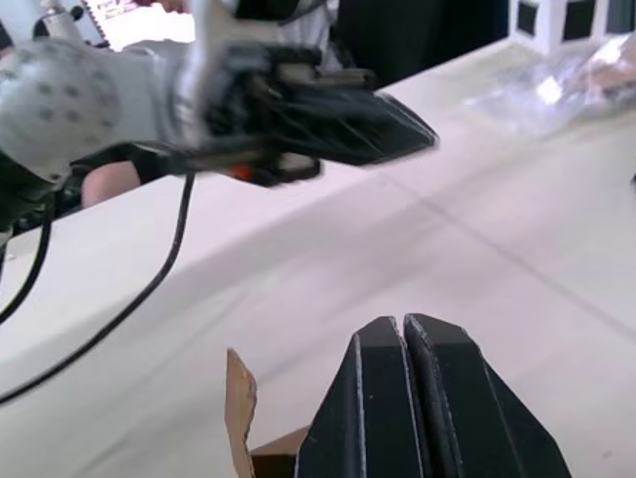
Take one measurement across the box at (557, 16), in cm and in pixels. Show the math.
True size ≈ 10.5 cm
Edge pixels: (510, 16), (606, 16)
Apparent size = 606 - 510 = 96 px
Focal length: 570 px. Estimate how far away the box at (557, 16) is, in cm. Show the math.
Distance from the camera = focal length · true size / apparent size = 570 · 10.5 / 96 = 62.3 cm
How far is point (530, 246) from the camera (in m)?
0.37
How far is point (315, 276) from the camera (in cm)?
40.1
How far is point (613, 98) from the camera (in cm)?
47.7
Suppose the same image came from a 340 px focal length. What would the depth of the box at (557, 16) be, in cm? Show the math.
Distance from the camera = focal length · true size / apparent size = 340 · 10.5 / 96 = 37.2 cm
